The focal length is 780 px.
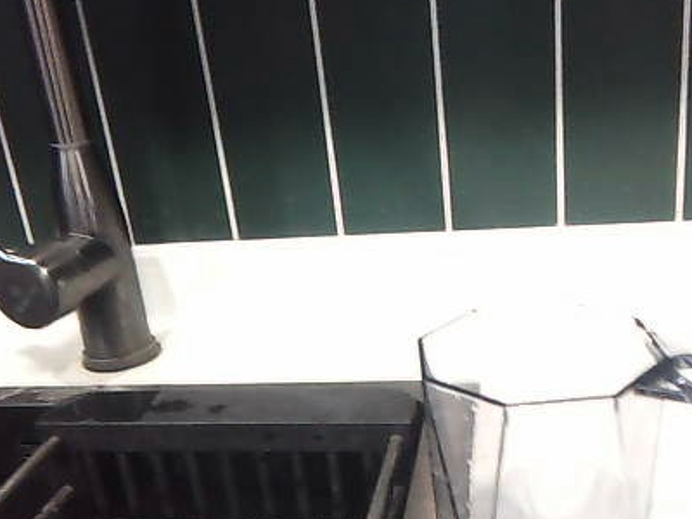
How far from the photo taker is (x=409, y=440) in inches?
15.66

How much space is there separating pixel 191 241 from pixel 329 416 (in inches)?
8.61

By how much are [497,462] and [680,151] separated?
34.7 centimetres

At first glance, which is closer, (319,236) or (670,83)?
(670,83)

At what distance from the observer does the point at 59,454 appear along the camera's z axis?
0.447m

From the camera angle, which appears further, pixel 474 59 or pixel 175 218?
pixel 175 218

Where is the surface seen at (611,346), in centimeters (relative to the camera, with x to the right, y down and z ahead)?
(9.1, 3.0, 26.1)

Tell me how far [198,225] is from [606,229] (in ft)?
0.943

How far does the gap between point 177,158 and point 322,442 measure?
24.8 centimetres

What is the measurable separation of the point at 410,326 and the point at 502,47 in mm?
191

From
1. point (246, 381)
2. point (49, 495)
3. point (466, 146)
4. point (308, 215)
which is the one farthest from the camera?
point (308, 215)

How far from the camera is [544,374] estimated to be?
11.01 inches

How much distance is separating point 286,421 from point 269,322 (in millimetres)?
159

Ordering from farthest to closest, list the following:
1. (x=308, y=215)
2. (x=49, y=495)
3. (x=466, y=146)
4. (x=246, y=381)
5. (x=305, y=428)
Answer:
(x=308, y=215) → (x=466, y=146) → (x=246, y=381) → (x=49, y=495) → (x=305, y=428)

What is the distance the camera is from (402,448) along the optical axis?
39.6 cm

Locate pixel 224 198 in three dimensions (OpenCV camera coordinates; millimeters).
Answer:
(-85, -43, 570)

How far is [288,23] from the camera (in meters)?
0.523

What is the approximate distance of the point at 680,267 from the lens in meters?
0.507

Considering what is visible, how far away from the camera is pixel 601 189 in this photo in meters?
0.516

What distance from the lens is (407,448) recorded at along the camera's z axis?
0.391 metres

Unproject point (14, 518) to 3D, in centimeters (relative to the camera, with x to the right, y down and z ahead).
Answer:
(-16.9, 13.3, 41.7)

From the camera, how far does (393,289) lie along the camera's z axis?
0.553 m

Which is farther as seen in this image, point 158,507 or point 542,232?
point 542,232
